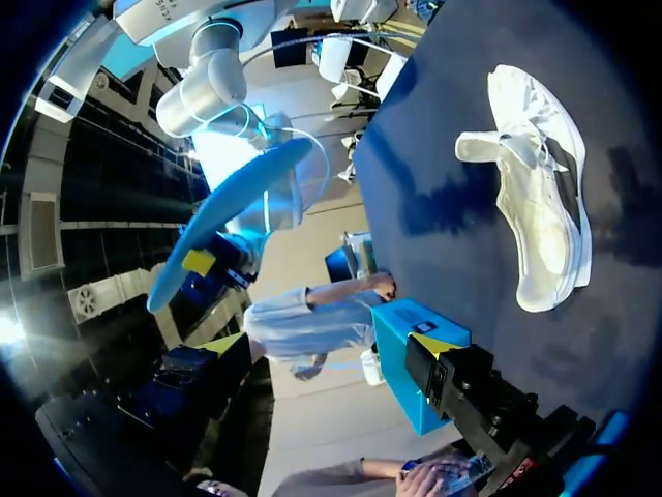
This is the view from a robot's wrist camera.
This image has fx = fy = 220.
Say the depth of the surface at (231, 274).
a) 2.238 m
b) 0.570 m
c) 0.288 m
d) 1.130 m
c
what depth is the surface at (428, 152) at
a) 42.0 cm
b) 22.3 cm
a
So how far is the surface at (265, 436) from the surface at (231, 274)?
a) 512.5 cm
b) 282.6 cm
a
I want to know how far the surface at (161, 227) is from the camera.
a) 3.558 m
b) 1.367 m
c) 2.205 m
a
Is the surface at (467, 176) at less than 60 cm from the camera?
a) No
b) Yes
b
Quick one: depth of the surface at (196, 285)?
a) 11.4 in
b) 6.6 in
a
